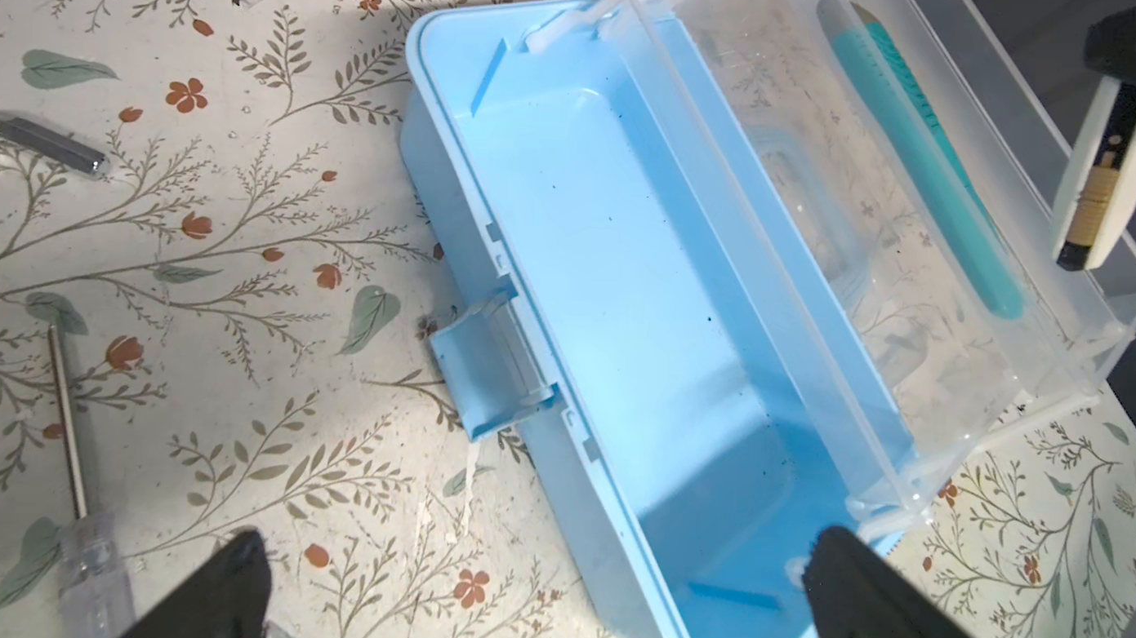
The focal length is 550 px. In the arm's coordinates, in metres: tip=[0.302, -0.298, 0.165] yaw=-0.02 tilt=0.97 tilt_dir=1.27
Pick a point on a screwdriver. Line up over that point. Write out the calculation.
Screwdriver: at (95, 580)
Going straight down, the gripper lands at: (392, 546)
Error right in the image ≈ -0.096 m
Error up in the image ≈ -0.008 m
Image right, in the arm's axes = (cos(yaw), sin(yaw)) = (cos(-0.02), sin(-0.02)) = (1.000, -0.020)
Image up, in the arm's axes = (-sin(yaw), cos(yaw)) = (0.020, 1.000)
Move = error right × image right + error up × image up = -0.096 × (1.000, -0.020) + (-0.008) × (0.020, 1.000) = (-0.096, -0.006) m
New position = tip + move = (0.302, -0.298) + (-0.096, -0.006) = (0.206, -0.304) m
Length of the move = √((-0.096)² + (-0.006)²) = 0.096 m
Lined up already (within 0.02 m)? 0.096 ≥ 0.02, so no
